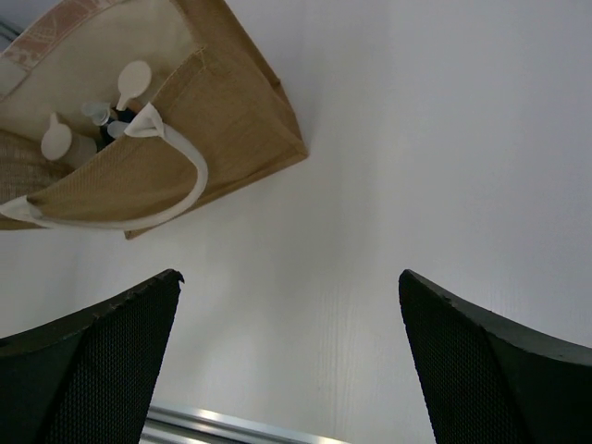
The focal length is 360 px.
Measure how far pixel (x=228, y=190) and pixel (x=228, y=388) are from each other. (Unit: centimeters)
About 28.9 cm apart.

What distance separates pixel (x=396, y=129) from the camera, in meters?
Estimated at 0.508 m.

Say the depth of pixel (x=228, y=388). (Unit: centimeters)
Approximately 51.2 cm.

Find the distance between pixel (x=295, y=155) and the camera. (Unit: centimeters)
Pixel (x=295, y=155) sits about 53.3 cm away.

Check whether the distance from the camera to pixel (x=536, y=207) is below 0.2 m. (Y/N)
N

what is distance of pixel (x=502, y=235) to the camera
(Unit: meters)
It's about 0.443 m away.

